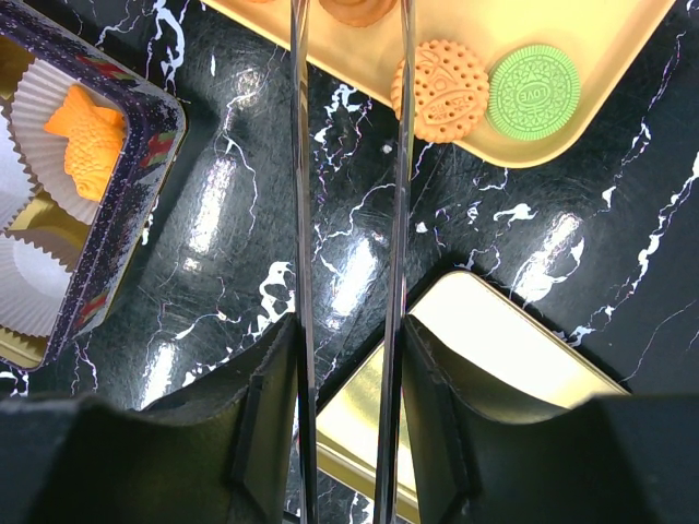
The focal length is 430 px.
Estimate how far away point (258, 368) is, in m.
0.095
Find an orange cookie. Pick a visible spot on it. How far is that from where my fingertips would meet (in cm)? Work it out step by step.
Where the fingertips would meet: pixel (348, 322), depth ≈ 14.9 cm
Orange cookie: pixel (439, 92), depth ≈ 20.0 cm
Forward = object depth - fingertip depth = 20.0 - 14.9 = 5.1 cm
Right of the fingertips ≈ 4.2 cm
Down from the fingertips ≈ -10.1 cm
Total distance = √(forward² + right² + down²) = √(5.1² + 4.2² + (-10.1)²) = 12.1 cm
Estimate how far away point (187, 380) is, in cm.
30.2
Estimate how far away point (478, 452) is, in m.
0.056
